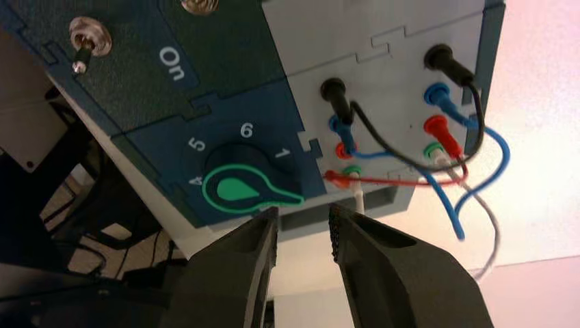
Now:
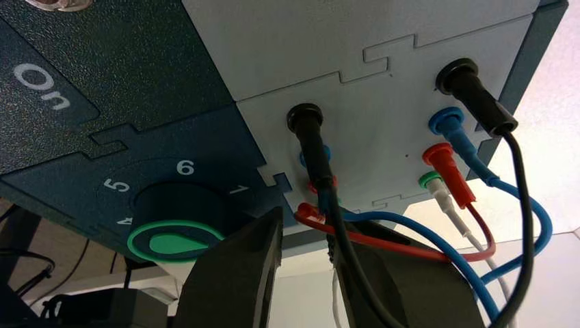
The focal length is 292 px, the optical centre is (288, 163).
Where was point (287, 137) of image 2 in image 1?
[320, 107]
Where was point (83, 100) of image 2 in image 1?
[193, 72]
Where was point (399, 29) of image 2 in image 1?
[393, 23]
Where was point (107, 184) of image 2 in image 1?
[191, 142]
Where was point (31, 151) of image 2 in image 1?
[152, 111]
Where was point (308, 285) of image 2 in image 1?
[333, 302]
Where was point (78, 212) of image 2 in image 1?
[165, 169]
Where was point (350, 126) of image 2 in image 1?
[365, 98]
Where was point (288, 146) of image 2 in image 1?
[320, 115]
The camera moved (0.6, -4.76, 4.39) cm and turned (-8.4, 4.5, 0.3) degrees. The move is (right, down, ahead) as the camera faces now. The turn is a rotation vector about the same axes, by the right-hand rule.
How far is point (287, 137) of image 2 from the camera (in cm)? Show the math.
Same point in image 1: (320, 107)
Lens distortion: small
With the camera's turn undone = (320, 107) rotated by (8.4, -4.5, -0.3) degrees = (297, 61)
Disparity in y = 61 - 137 = -76 px
Pixels from centre = 61 - 163 = -102 px
Depth = (focal length * move down - pixels from centre * move ahead) / disparity = (292 * (-4.76) - (-102) * 4.39) / (-76) = (-1389.92 - (-447.78)) / (-76) = -942.14 / (-76) = 12.4 cm
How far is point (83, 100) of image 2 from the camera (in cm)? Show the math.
Same point in image 1: (193, 72)
Lens distortion: small
With the camera's turn undone = (193, 72) rotated by (8.4, -4.5, -0.3) degrees = (160, 19)
Disparity in y = 19 - 100 = -81 px
Pixels from centre = 19 - 163 = -144 px
Depth = (focal length * move down - pixels from centre * move ahead) / disparity = (292 * (-4.76) - (-144) * 4.39) / (-81) = (-1389.92 - (-632.16)) / (-81) = -757.76 / (-81) = 9.4 cm
